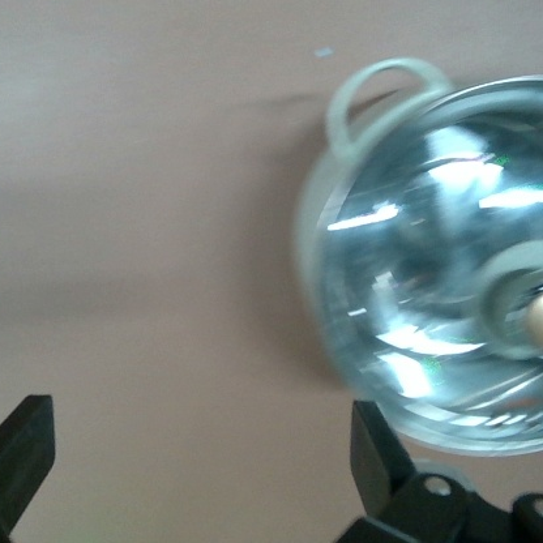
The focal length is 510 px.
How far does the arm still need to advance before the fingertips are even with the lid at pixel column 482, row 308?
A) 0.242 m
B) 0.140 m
B) 0.140 m
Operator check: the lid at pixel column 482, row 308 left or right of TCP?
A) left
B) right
B) right
